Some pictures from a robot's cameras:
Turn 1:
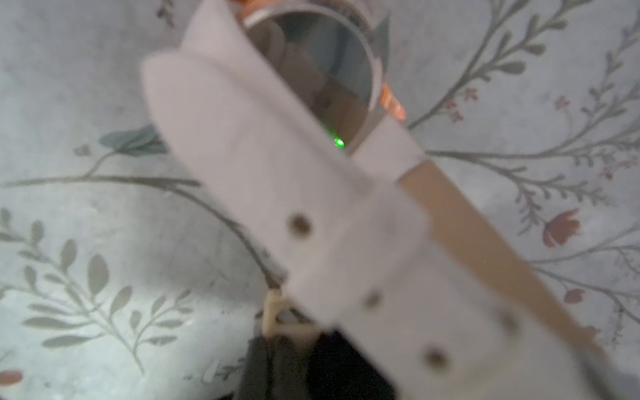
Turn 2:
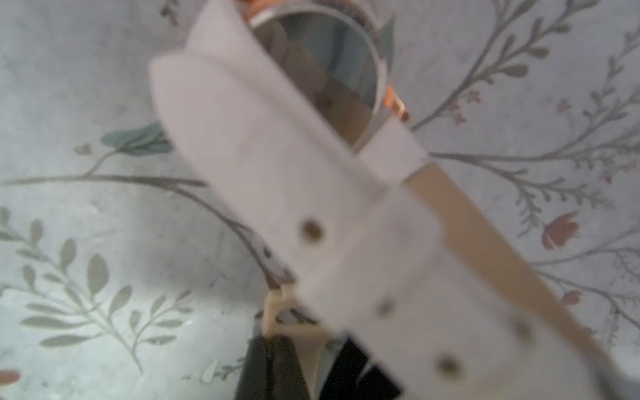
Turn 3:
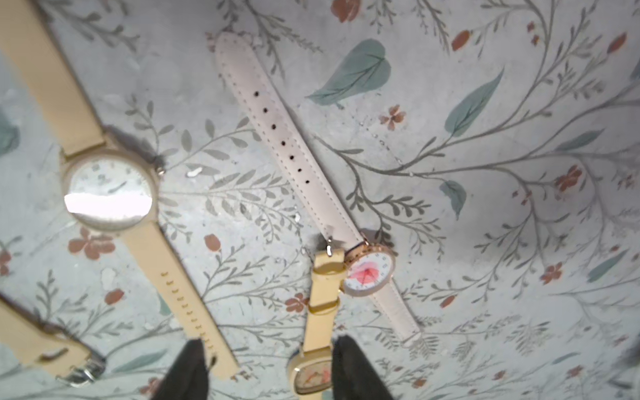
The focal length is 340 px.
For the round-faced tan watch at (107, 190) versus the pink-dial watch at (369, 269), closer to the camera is the round-faced tan watch.
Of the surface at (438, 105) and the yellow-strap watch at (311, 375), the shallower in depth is the surface at (438, 105).
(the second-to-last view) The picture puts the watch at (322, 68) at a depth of 2.4 inches.
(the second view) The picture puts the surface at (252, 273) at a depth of 3.4 inches.
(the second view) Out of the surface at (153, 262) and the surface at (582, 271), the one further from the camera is the surface at (582, 271).
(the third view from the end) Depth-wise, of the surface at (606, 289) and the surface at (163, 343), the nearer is the surface at (163, 343).
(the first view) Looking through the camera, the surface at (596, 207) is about 4.0 inches away.
